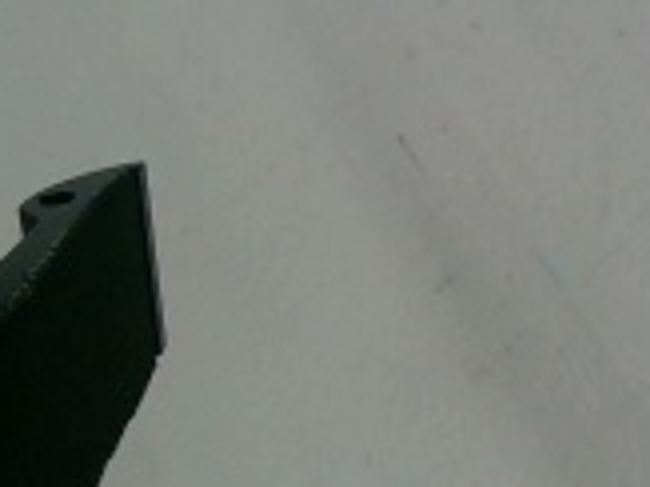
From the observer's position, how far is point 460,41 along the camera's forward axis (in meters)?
0.263

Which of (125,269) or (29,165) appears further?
(29,165)

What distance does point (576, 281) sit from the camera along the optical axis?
25.2 centimetres

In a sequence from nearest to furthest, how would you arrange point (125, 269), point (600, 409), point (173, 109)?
point (125, 269) → point (600, 409) → point (173, 109)

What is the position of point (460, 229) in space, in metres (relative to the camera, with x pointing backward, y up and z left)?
(-0.257, 0.004, -0.041)

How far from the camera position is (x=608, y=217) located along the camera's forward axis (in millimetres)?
252

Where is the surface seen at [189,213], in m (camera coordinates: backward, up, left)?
(-0.269, 0.010, 0.040)

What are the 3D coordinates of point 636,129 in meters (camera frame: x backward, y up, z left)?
(-0.253, 0.034, -0.095)

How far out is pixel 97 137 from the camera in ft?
0.902

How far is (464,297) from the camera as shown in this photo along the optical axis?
25.5 centimetres

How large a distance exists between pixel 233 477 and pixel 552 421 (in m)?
0.093

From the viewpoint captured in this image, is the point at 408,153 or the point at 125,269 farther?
the point at 408,153

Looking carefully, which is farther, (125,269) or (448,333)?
(448,333)

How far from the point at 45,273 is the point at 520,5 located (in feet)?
0.707

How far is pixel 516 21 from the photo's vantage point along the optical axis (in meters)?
0.261

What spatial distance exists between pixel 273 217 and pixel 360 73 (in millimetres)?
52

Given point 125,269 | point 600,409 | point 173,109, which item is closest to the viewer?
point 125,269

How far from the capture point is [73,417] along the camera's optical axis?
85 millimetres

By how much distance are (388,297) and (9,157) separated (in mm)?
125

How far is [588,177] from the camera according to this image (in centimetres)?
25.4

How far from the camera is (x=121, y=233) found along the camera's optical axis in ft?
0.321

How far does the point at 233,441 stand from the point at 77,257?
183 mm

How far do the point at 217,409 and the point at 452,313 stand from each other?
74 mm
